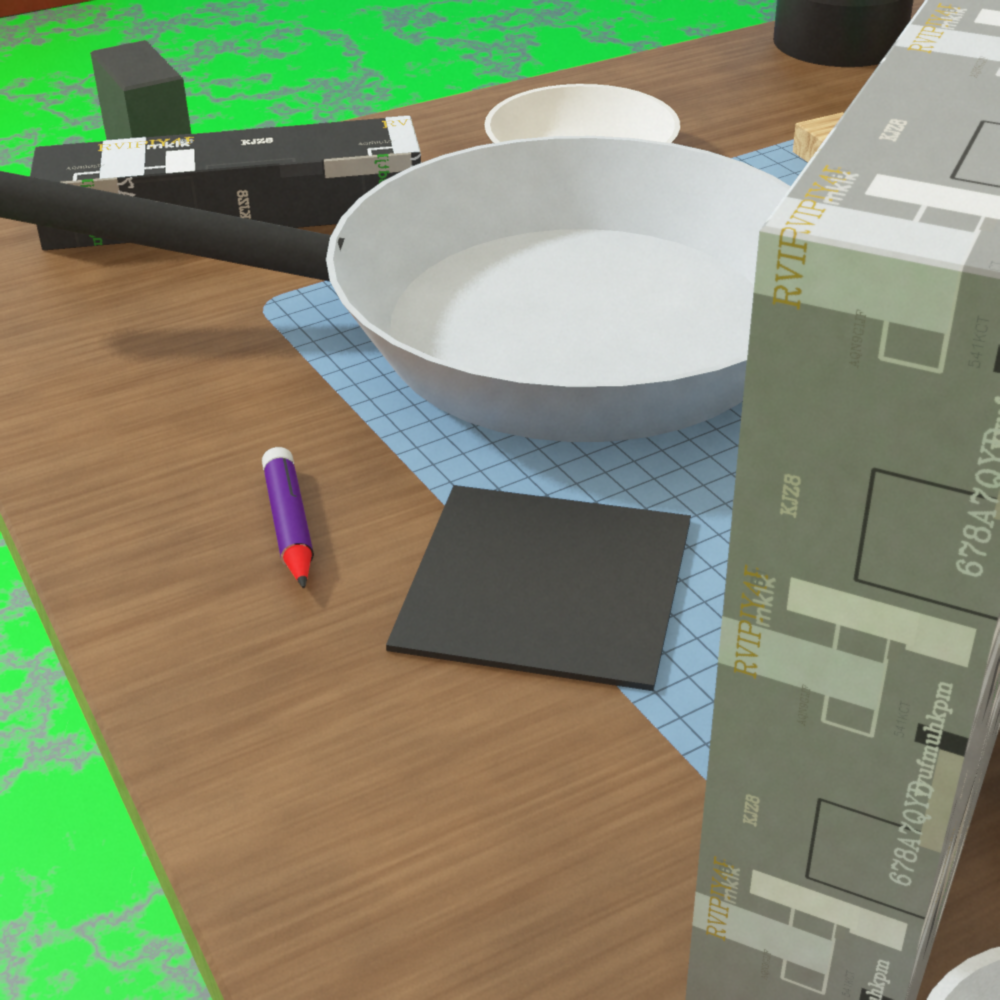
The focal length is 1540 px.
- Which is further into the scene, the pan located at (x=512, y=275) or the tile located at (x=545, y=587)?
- The pan
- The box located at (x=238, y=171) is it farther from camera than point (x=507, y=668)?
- Yes
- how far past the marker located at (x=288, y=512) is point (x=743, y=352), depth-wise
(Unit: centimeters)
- Approx. 10.4 cm
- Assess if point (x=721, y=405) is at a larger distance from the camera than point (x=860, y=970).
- Yes
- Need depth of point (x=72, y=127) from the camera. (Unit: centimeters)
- Approx. 299.1 cm
